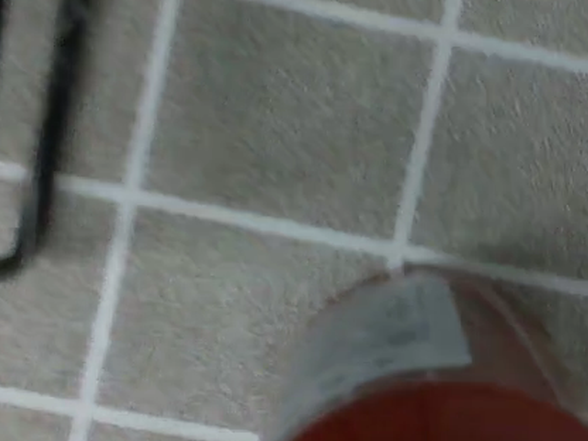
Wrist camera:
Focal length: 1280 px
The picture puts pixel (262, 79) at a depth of 0.23 meters.
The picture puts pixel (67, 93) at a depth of 0.23 meters.
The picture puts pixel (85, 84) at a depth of 0.23 meters.
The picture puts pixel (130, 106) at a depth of 0.23 meters.
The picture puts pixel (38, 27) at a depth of 0.23 meters.
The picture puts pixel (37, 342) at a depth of 0.24 meters.
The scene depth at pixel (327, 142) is 0.23 meters.
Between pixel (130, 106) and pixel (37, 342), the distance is 0.05 meters.
